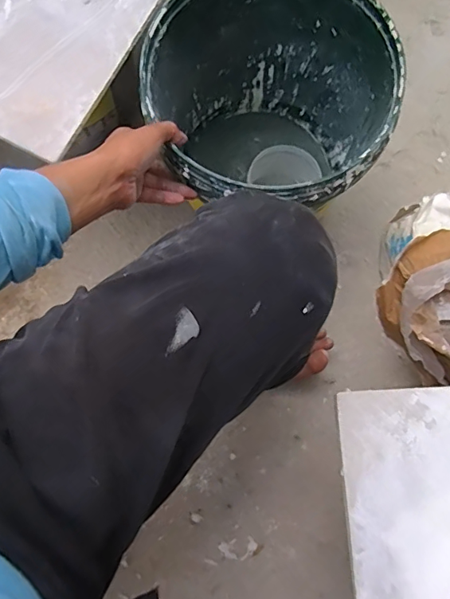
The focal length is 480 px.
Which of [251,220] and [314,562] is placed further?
[314,562]

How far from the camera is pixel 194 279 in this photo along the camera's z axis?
0.305 metres

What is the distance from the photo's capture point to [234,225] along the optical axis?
1.020 feet

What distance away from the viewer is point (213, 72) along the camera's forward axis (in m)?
0.737

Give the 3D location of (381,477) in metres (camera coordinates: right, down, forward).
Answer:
(0.146, 0.165, 0.446)

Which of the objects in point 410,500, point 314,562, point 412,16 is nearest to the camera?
point 410,500

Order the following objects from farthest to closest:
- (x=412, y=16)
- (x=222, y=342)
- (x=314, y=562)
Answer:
(x=412, y=16), (x=314, y=562), (x=222, y=342)

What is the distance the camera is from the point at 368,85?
2.095 feet

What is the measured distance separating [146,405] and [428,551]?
0.306m

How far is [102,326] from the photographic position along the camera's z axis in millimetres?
315

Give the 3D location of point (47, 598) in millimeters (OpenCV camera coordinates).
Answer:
(-127, 214, 345)

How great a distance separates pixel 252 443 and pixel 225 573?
0.641ft

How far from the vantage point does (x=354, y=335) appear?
80.6cm

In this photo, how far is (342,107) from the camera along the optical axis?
28.86 inches

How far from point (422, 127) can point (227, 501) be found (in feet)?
2.519

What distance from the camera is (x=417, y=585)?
0.428 meters

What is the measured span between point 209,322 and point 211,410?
0.067 meters

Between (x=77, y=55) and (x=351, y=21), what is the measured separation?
0.352 meters

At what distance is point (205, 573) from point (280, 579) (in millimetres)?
115

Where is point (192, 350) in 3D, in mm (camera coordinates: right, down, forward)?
(-21, 33, 304)

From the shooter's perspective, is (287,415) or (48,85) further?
(287,415)

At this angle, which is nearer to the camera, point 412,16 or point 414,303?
point 414,303

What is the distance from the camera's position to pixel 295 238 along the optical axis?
0.309m
